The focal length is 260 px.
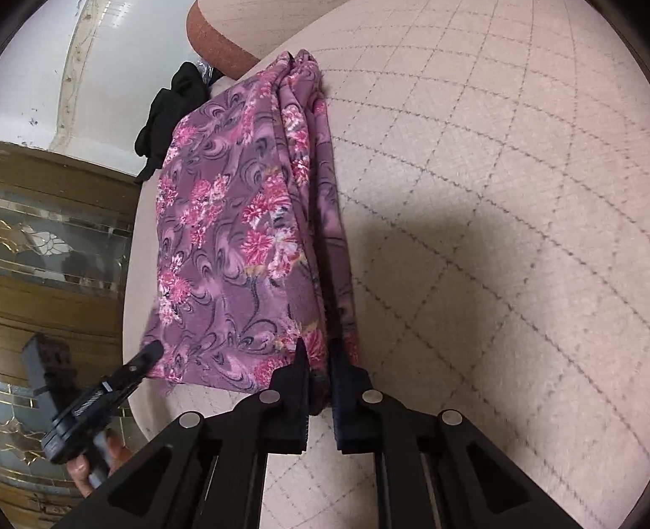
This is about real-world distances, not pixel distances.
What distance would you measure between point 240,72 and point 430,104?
18.36 inches

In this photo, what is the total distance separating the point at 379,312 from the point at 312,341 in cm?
4.3

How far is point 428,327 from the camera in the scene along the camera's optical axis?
12.1 centimetres

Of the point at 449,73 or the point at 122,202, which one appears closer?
the point at 449,73

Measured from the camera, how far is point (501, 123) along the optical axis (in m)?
0.12

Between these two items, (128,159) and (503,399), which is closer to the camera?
(503,399)

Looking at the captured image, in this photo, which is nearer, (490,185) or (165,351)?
(490,185)

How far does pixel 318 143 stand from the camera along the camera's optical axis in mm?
187

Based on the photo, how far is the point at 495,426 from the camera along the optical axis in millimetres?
85

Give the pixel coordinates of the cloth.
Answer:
(236, 223)

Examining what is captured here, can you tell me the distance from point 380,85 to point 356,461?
27.6cm

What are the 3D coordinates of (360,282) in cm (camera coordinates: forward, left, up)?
(15.2, -2.1, -1.0)

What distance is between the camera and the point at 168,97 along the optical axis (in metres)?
0.44

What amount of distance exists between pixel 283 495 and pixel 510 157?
0.29 meters

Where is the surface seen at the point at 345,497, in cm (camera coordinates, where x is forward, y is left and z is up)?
(11.9, -1.5, -15.3)

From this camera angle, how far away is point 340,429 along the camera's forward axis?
0.235ft

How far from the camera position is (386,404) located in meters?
0.08

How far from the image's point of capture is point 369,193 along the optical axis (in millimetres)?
161
